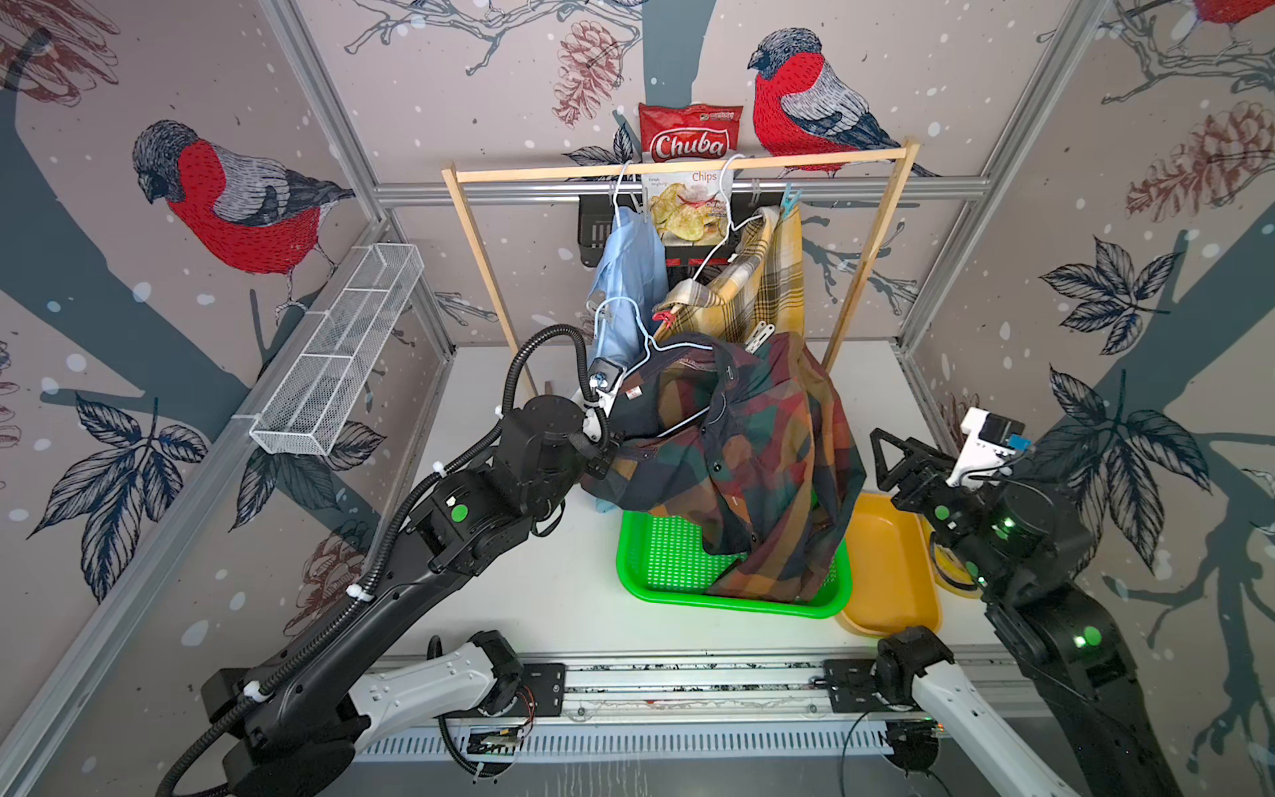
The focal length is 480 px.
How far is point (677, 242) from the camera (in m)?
0.890
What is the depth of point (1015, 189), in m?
0.924
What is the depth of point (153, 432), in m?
0.553
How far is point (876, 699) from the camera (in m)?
0.734
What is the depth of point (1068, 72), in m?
0.781
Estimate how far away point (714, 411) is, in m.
0.644
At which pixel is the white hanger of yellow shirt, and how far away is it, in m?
(754, 218), 0.732 m
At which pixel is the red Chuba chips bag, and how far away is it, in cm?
(686, 208), 87.6 cm
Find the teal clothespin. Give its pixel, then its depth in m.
(789, 201), 0.790 m
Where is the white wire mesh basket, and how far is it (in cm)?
(309, 410), 71.2 cm
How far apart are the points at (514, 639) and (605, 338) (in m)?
0.543
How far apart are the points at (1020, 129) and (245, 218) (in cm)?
125.6
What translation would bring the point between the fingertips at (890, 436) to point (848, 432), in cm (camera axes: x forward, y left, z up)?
13.8, 0.0, -0.8
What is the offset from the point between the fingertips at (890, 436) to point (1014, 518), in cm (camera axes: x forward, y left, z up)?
-20.3, -1.0, -5.1
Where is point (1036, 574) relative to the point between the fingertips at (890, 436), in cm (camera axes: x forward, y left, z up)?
-19.9, -3.3, -10.2
